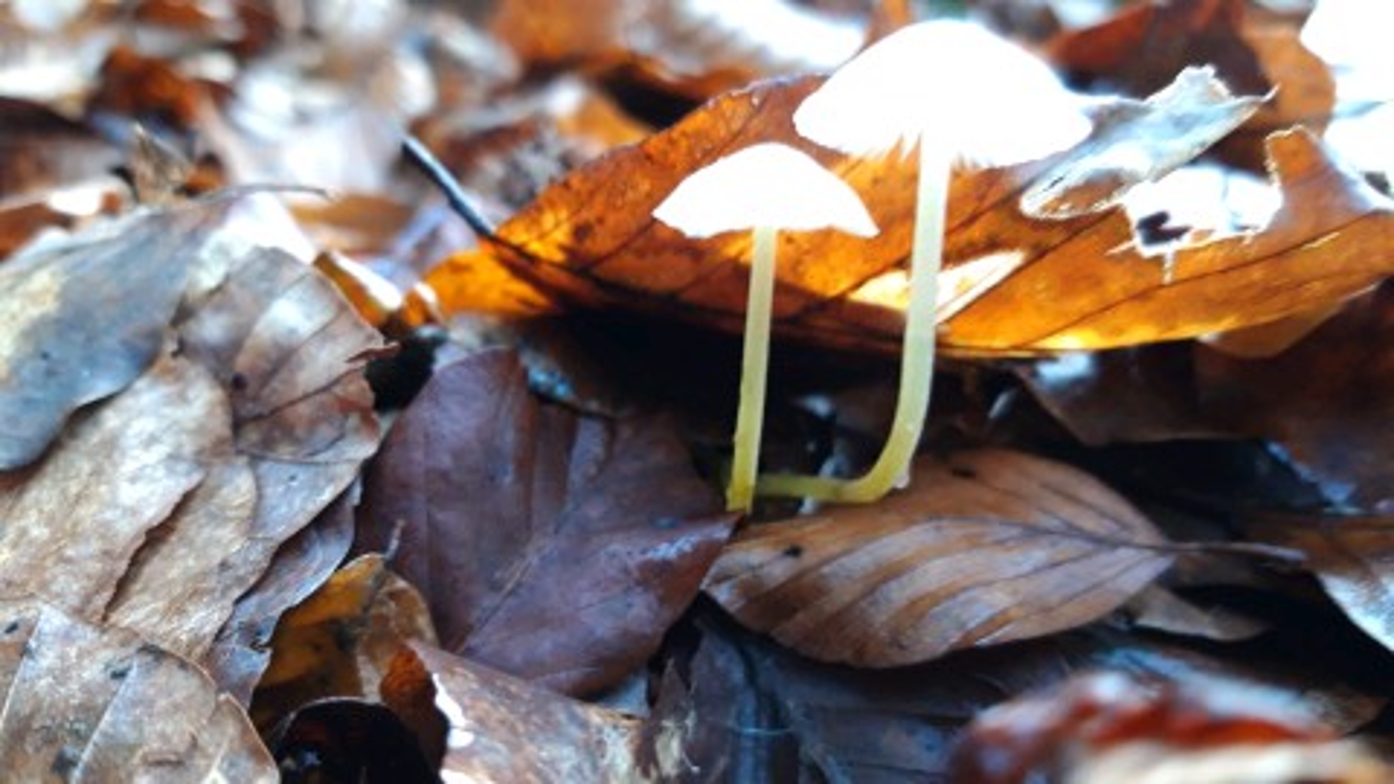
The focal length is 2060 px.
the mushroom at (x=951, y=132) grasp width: 3 centimetres
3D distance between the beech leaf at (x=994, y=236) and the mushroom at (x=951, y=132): 2 centimetres
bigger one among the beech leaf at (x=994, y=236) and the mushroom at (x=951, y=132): the beech leaf
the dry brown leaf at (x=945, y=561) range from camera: 21 centimetres
